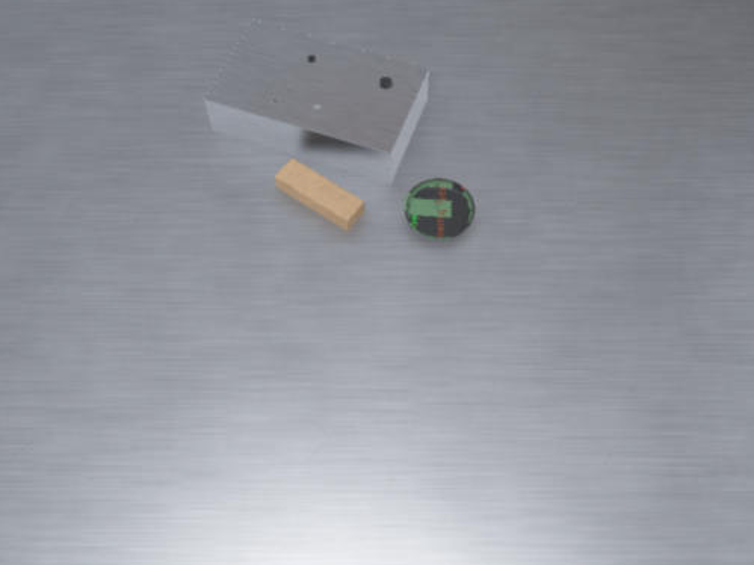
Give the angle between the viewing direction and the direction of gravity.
28°
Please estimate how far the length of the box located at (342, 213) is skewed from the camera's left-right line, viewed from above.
36°
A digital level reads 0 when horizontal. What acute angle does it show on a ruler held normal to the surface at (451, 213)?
90°
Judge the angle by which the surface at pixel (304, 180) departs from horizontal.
0°
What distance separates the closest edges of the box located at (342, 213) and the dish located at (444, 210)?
3 centimeters
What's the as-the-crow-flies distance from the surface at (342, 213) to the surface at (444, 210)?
8 centimeters
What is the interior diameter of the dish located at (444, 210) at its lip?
5 centimeters
